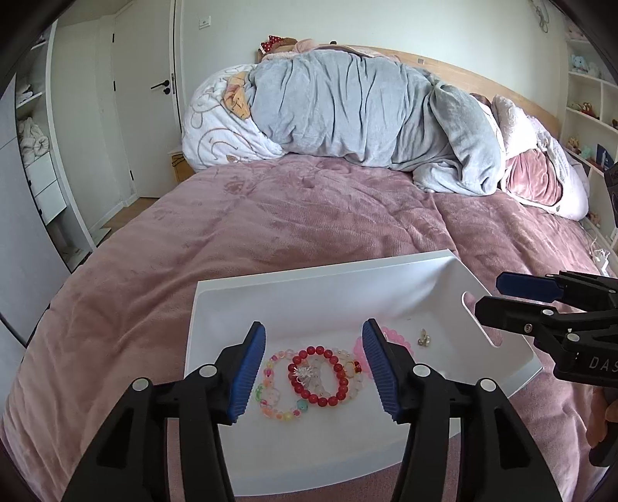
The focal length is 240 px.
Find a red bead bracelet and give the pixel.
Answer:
(319, 377)

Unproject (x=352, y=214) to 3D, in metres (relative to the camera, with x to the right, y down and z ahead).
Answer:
(0.085, -0.107, 0.479)

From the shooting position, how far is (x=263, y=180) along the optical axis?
1.957ft

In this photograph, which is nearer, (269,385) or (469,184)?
(269,385)

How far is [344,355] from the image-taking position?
255 mm

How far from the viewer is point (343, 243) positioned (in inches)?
16.44

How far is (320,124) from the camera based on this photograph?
619mm

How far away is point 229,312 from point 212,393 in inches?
6.42

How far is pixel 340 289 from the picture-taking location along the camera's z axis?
23.5 centimetres

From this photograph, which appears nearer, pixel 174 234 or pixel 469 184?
pixel 174 234

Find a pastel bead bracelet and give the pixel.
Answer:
(274, 393)

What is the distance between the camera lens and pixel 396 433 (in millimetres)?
186

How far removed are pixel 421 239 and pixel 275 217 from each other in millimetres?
294

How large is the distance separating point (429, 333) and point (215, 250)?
1.137 ft

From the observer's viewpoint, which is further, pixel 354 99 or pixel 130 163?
pixel 130 163

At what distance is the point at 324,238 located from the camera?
0.425 m

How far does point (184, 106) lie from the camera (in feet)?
3.950

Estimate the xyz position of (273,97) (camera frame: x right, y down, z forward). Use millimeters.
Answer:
(-114, -505, 568)

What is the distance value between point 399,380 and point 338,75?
80.2cm

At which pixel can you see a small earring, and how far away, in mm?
(424, 340), 268 mm

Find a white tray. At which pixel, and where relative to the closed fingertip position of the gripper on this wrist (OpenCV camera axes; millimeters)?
[309,294], offset (-2, -8, 99)
